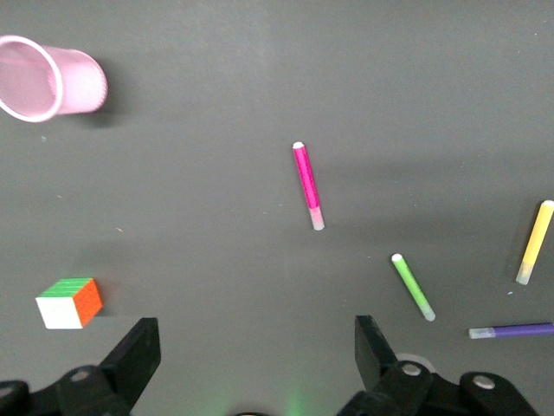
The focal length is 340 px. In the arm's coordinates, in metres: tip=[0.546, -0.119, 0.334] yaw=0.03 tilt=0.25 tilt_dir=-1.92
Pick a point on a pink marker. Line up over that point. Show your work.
Pink marker: pixel (303, 160)
Spot straight below the gripper: (294, 181)
Gap right in the image ≈ 0.014 m
Gap up in the image ≈ 0.032 m
Image right, in the arm's axes = (cos(yaw), sin(yaw)) = (cos(0.03), sin(0.03)) = (1.000, 0.030)
Image up, in the arm's axes = (-sin(yaw), cos(yaw)) = (-0.030, 1.000)
Move = gap right × image right + gap up × image up = 0.014 × (1.000, 0.030) + 0.032 × (-0.030, 1.000) = (0.013, 0.032) m
New position = tip + move = (0.546, -0.119) + (0.013, 0.032) = (0.559, -0.087) m
Distance to move = √(0.013² + 0.032²) = 0.035 m
Lined up before the move (within 0.02 m)? 0.035 ≥ 0.02, so no
